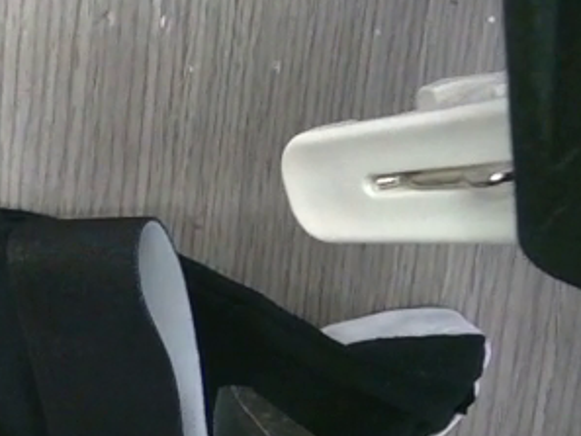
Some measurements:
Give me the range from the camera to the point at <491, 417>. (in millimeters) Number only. 220
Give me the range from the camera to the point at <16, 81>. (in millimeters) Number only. 176
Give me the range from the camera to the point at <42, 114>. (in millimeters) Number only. 179
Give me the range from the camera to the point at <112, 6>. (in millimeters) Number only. 181
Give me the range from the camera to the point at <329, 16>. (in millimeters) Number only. 195
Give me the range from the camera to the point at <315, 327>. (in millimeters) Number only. 196
